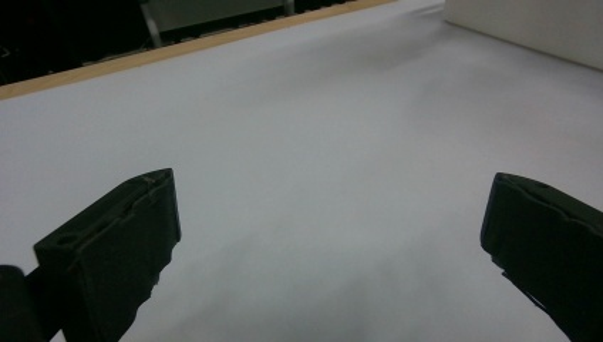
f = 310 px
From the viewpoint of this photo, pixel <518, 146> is 230 mm away.
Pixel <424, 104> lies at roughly 274 mm from the camera.
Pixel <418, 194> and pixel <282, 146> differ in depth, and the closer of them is pixel <418, 194>.
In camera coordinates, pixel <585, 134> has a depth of 237 mm.
